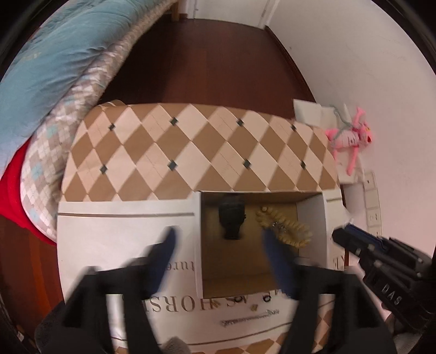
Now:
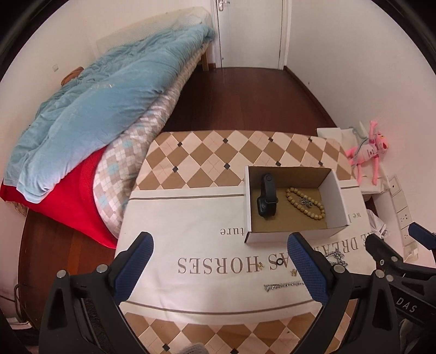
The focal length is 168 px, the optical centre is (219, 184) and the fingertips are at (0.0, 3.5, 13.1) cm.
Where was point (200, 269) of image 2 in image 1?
[148, 307]
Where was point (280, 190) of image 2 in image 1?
[250, 208]
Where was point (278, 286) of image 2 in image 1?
[236, 321]
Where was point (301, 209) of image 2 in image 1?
[272, 234]
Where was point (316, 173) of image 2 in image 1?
[299, 193]
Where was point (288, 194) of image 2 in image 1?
[259, 218]
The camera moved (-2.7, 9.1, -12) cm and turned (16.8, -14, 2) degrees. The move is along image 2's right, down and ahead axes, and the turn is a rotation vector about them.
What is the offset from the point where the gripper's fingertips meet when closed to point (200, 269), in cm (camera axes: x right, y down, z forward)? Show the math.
In image 1: (148, 307)
Lens distortion: too large to triangulate
Depth ≈ 26.5 cm
Right of the camera ≈ -3.3 cm
Down from the camera ≈ 14.9 cm
Offset = (right, down, depth) - fingertips = (-3.3, 14.9, 26.5) - (0.0, 3.5, 13.1) = (-3.3, 11.4, 13.4) cm
Is that point where the fingertips would close? no
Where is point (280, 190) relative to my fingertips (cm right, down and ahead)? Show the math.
In image 1: (250, 208)
Lens distortion: small
Without the rotation = (250, 208) rotated by (-16.8, 14, -2) degrees = (303, 265)
Disparity in y = 265 - 190 = 75 px
Pixels from centre = 265 - 184 = 81 px
Depth = (focal length · move down - pixels from centre · move ahead) / disparity = (168 · 9.1 - 81 · (-12)) / 75 = (1528.8 - (-972)) / 75 = 2500.8 / 75 = 33.3 cm
Right of the camera ≈ 12.8 cm
Down from the camera ≈ 1.1 cm
Offset = (right, down, depth) - fingertips = (12.8, 1.1, 33.3) - (0.0, 3.5, 13.1) = (12.8, -2.4, 20.2) cm
Is that point where the fingertips would close? no
